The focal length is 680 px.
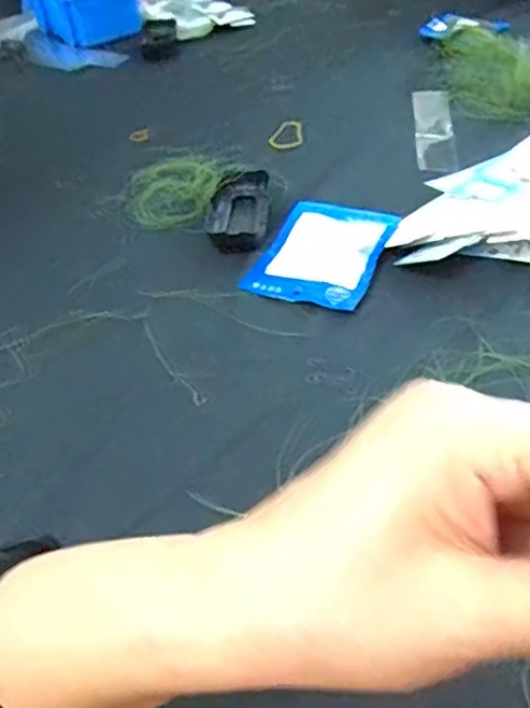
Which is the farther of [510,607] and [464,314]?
[464,314]

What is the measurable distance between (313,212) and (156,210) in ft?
0.464

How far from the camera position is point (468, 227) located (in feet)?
1.774

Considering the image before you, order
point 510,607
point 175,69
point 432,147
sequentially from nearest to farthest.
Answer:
point 510,607
point 432,147
point 175,69

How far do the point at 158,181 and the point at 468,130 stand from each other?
33.4 centimetres

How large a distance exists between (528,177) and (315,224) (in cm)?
18.7

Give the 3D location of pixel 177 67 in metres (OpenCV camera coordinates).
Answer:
(-0.115, -0.380, 0.891)

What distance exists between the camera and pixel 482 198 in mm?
564

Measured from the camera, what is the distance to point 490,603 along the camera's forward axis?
15.8 cm

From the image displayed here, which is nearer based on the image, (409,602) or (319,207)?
(409,602)

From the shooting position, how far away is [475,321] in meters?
0.494

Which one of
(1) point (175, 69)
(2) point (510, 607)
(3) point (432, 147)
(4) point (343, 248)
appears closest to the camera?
(2) point (510, 607)

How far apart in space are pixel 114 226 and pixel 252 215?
0.403ft

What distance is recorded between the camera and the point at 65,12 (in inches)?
34.87

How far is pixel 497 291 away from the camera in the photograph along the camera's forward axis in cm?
51.9

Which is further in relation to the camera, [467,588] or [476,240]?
[476,240]

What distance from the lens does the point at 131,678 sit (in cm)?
18.4

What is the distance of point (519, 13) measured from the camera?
99.4 centimetres

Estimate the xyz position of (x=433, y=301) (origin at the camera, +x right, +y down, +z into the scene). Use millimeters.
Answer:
(129, -40, 513)

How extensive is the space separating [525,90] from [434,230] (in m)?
0.279

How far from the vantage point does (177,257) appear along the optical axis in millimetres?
565

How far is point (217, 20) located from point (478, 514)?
0.938 meters

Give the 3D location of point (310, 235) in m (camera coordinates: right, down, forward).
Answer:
(0.040, -0.105, 0.595)
